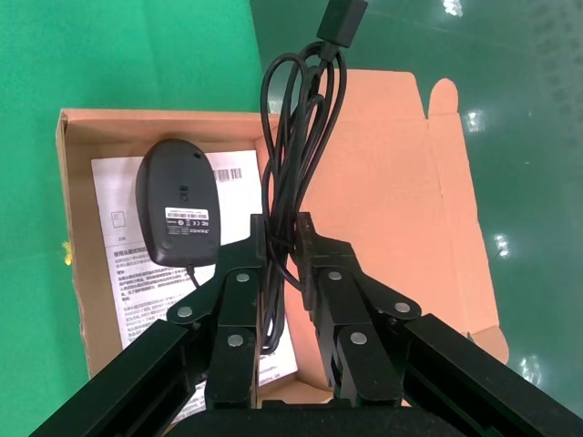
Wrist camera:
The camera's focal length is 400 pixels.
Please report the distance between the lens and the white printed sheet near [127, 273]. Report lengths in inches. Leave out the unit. 11.5
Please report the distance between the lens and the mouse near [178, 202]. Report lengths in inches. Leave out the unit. 11.1
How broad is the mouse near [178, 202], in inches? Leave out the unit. 2.3
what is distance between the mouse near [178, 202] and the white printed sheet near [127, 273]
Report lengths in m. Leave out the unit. 0.066
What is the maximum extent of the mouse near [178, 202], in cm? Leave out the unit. 9.5
